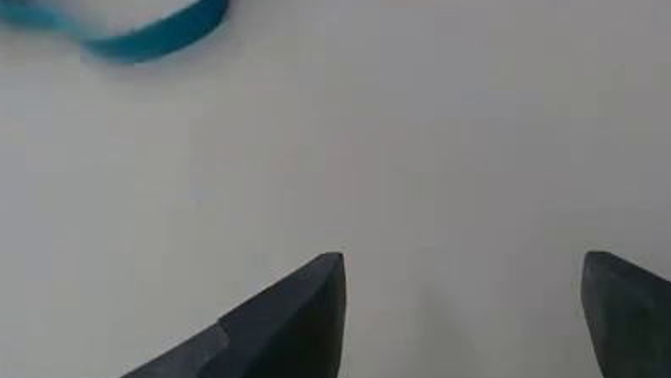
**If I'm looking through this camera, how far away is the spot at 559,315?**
Roughly 15.2cm from the viewpoint.

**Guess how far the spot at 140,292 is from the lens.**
I'd say 18.5cm.

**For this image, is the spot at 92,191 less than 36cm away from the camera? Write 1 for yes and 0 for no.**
1

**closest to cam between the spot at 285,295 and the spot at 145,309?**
The spot at 285,295 sits closer.

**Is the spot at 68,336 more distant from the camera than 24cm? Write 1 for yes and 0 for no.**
0

